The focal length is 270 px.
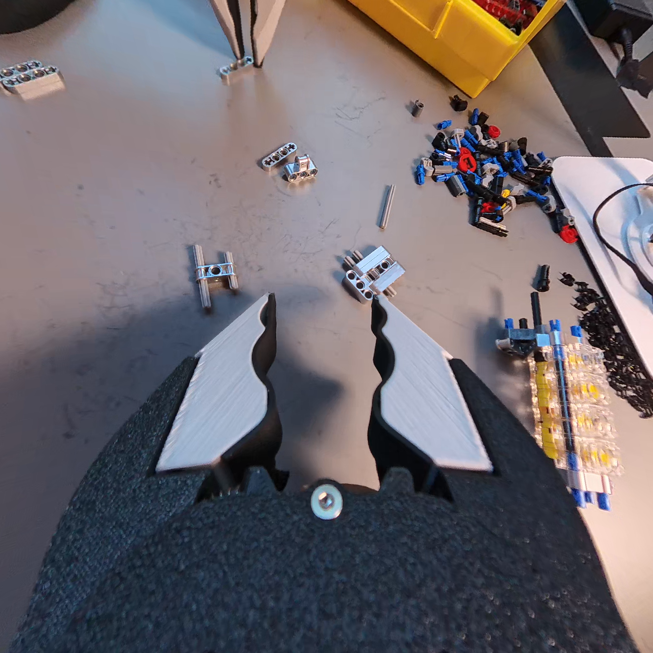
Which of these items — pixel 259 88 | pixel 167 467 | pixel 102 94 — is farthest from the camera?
pixel 259 88

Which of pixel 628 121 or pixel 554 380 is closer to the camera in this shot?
pixel 554 380

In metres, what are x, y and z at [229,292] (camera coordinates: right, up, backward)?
(-0.057, 0.020, -0.161)

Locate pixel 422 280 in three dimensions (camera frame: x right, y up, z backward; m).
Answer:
(0.067, 0.033, -0.192)

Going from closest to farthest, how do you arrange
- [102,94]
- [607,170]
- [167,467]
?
1. [167,467]
2. [102,94]
3. [607,170]

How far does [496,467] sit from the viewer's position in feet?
0.203

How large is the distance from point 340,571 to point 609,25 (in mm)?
631

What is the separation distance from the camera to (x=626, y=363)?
205 millimetres

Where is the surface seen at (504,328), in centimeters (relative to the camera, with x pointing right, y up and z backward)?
(12.7, -0.2, -19.5)

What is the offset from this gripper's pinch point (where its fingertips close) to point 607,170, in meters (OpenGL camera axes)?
(0.275, 0.138, -0.116)

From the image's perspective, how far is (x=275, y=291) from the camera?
16.7 cm

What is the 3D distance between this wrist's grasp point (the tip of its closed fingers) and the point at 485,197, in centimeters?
16.8

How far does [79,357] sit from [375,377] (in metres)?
0.155

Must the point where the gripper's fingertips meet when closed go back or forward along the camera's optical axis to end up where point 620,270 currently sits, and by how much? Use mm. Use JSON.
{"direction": "forward", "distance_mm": 78}

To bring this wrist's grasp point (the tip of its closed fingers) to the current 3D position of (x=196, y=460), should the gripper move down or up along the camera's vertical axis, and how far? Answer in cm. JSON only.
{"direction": "down", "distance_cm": 4.5}

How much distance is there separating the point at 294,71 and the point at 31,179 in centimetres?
20.1

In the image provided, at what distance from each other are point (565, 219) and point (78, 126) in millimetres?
367

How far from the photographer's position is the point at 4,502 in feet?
0.377

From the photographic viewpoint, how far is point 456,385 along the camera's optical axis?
0.083 m

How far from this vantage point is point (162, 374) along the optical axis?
14.1 cm

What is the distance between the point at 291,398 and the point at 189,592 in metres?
0.110

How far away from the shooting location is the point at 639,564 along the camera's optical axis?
0.540 ft

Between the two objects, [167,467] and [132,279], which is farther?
[132,279]

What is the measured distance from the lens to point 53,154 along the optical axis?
0.532 ft

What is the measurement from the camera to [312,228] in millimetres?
186

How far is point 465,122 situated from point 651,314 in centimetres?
22.7

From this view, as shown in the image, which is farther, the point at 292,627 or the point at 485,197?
the point at 485,197
